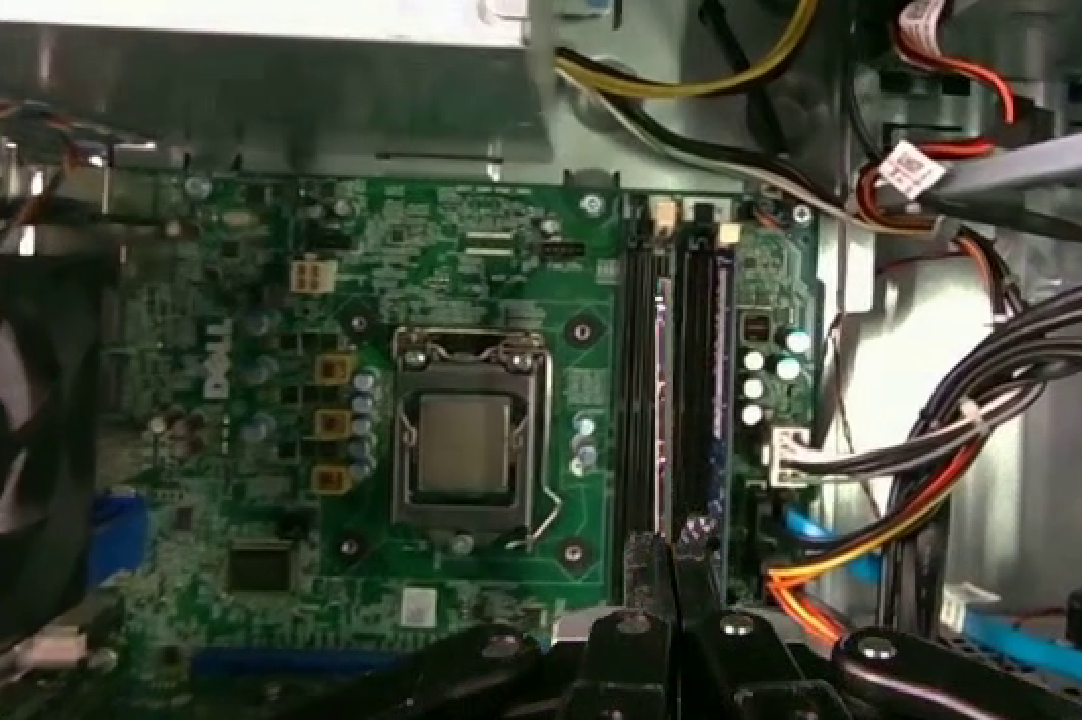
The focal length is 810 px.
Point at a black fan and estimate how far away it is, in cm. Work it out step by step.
Location: (37, 318)
Endpoints: (40, 257), (40, 627)
Span in the image = 627 - 257 = 370 px
Physical span ≈ 9.2 cm
Depth = focal length * physical span / span in the image = 810 * 9.2 / 370 = 20.1 cm
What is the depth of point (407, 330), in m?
0.267
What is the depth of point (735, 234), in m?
0.256
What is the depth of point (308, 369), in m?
0.270
